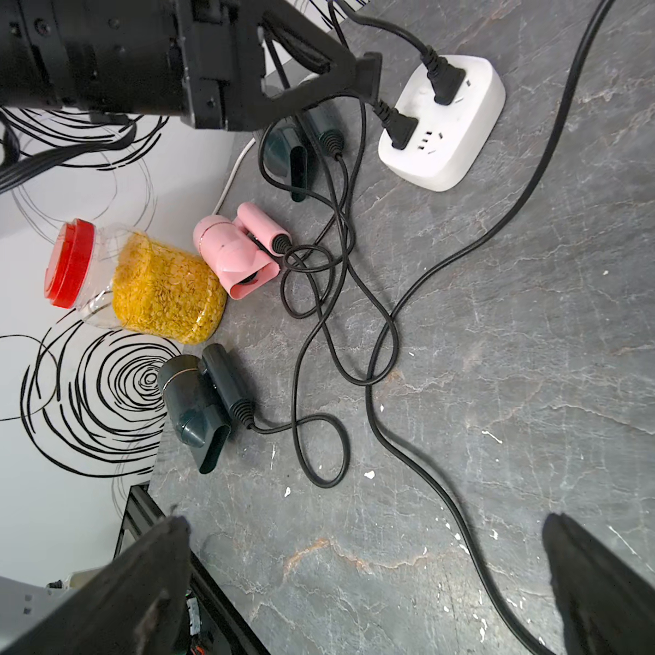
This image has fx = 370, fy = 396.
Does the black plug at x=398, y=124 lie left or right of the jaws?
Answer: Right
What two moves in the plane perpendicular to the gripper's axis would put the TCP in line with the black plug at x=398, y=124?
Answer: Right by 2.4 centimeters / up by 9.2 centimeters
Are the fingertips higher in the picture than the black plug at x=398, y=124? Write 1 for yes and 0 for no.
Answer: 0
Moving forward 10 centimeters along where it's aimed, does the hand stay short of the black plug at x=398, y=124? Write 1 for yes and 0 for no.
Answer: 1
